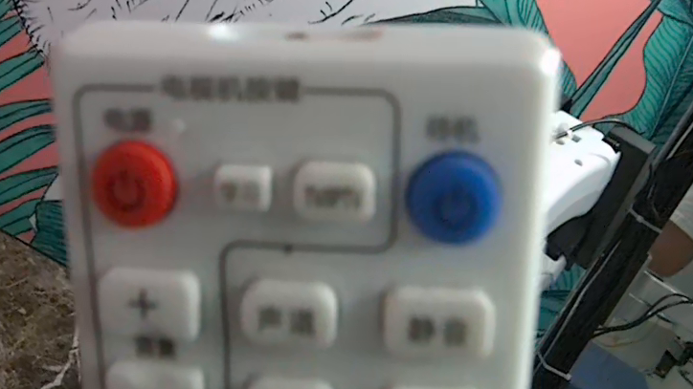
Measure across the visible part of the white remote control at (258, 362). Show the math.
Real size ≈ 4.7 cm
Endpoints: (81, 362), (531, 362)
Apparent size = 531 − 81 = 450 px
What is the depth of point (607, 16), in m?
0.733
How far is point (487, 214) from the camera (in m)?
0.061
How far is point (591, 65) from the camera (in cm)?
74.6
